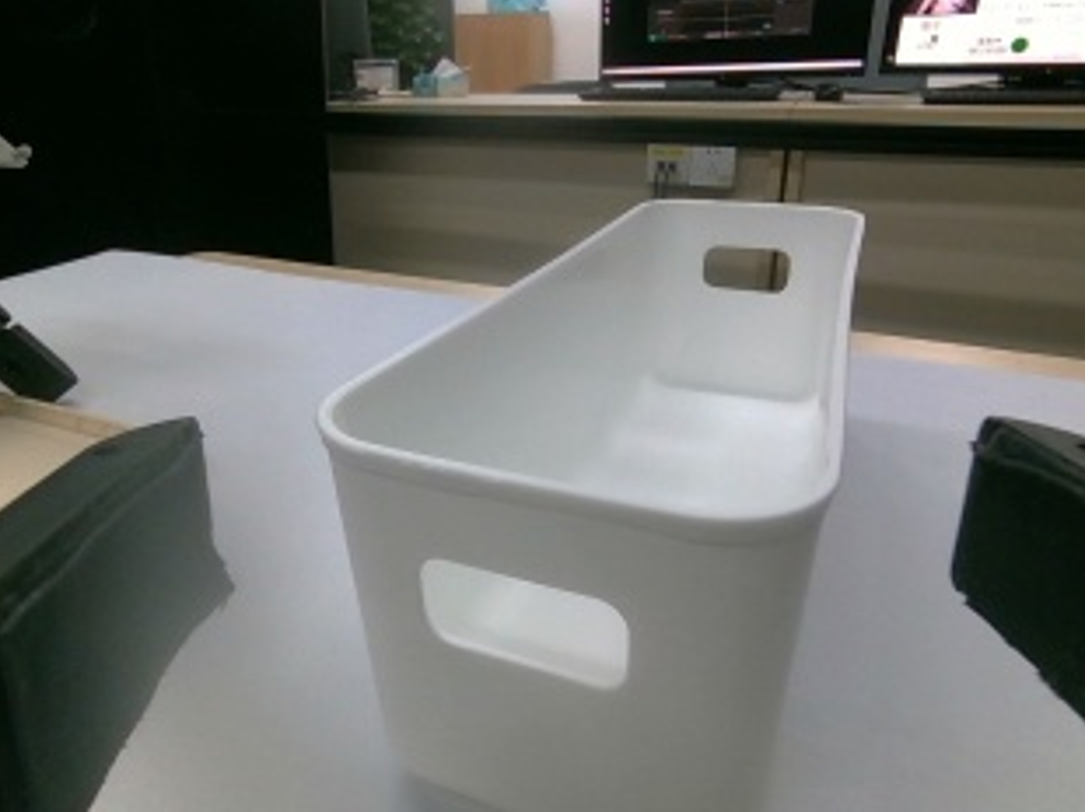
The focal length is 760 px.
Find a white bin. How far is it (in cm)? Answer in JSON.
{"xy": [582, 453], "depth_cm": 31.8}
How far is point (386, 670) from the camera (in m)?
0.168
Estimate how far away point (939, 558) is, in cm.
26.2
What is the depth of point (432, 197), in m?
1.772
